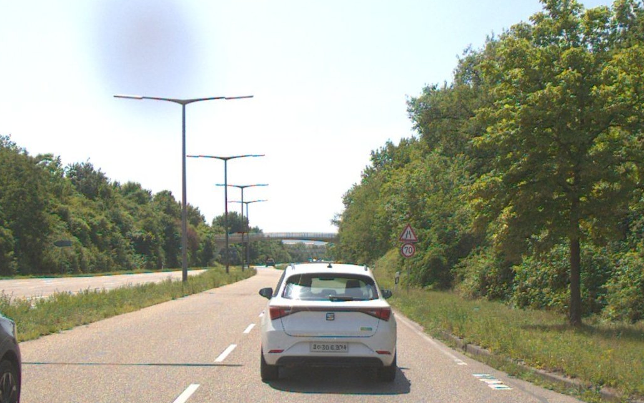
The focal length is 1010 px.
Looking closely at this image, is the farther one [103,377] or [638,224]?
[638,224]

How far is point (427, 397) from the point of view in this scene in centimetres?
1143

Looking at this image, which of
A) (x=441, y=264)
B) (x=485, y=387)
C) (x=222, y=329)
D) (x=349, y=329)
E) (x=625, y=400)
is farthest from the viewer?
(x=441, y=264)

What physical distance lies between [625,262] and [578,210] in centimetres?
626

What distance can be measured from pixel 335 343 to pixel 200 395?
1629mm

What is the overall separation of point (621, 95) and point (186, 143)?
31.7 metres

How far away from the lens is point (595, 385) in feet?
37.9

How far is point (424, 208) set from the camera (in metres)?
52.8

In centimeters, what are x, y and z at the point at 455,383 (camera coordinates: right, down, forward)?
(169, 219, 1262)

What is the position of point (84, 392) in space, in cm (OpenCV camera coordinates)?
(-275, 211, 1161)

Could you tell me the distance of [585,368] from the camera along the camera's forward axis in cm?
1211

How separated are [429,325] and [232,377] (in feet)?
34.5

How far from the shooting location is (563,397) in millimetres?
11522

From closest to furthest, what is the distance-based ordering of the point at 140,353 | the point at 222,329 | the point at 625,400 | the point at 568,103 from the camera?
1. the point at 625,400
2. the point at 140,353
3. the point at 568,103
4. the point at 222,329

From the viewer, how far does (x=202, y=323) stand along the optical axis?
2452cm

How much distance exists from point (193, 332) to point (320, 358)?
10238 mm

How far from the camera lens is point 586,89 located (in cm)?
2121

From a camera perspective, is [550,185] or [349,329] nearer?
[349,329]

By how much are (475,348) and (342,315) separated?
19.2 feet

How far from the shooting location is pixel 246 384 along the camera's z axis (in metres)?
12.4

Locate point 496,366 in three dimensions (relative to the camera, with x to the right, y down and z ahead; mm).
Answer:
(2554, 2304, 14666)

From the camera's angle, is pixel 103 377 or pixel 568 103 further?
pixel 568 103

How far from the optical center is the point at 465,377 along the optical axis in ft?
44.2
